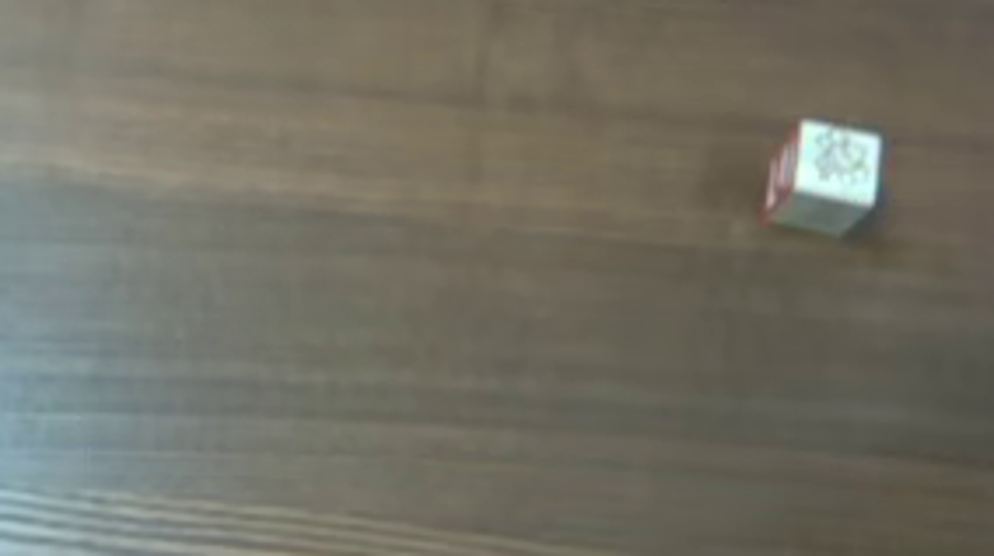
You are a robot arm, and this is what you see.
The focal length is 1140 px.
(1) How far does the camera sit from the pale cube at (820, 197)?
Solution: 16.2 inches
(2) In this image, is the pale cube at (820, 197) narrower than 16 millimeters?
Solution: No
